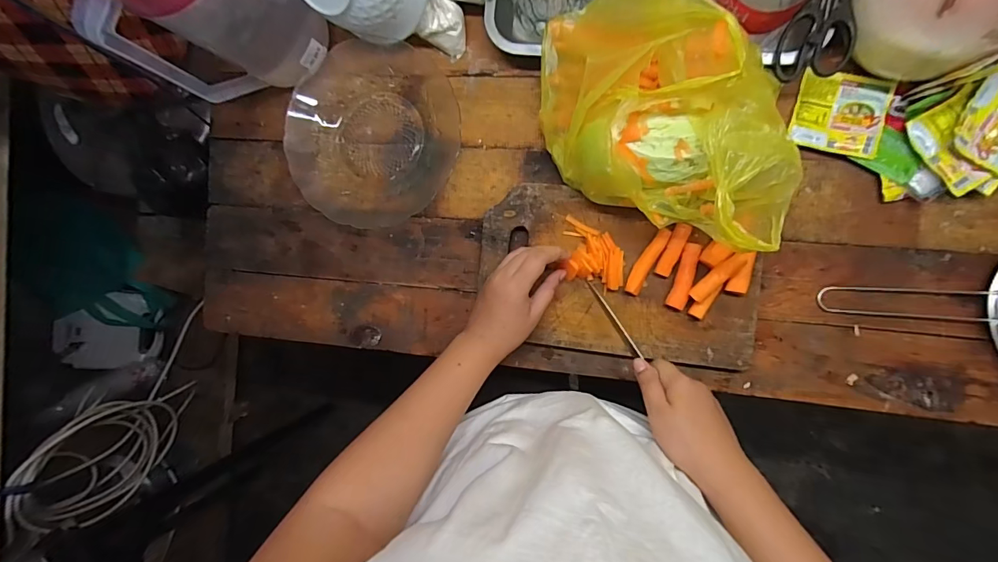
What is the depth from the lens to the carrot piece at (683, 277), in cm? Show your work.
Edges: (696, 243), (673, 309)
Physical span across the line of sight ≈ 7.3 cm
Apparent span = √((696 − 673)² + (309 − 243)²) = 70 px
Focal length ≈ 440 px
Depth = focal length × physical span / apparent span = 440 × 7.3 / 70 = 45.9 cm
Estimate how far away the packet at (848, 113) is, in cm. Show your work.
Edges: (795, 102), (885, 122)
Physical span across the line of sight ≈ 9.4 cm
Apparent span = √((885 − 795)² + (122 − 102)²) = 92 px
Depth = focal length × physical span / apparent span = 440 × 9.4 / 92 = 45.0 cm
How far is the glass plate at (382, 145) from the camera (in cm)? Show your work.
Edges: (361, 39), (361, 228)
Physical span across the line of sight ≈ 22.7 cm
Apparent span = 228 − 39 = 189 px
Depth = focal length × physical span / apparent span = 440 × 22.7 / 189 = 52.8 cm
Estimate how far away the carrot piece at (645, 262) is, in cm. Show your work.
Edges: (665, 228), (627, 293)
Physical span across the line of sight ≈ 8.1 cm
Apparent span = √((665 − 627)² + (293 − 228)²) = 75 px
Depth = focal length × physical span / apparent span = 440 × 8.1 / 75 = 47.5 cm
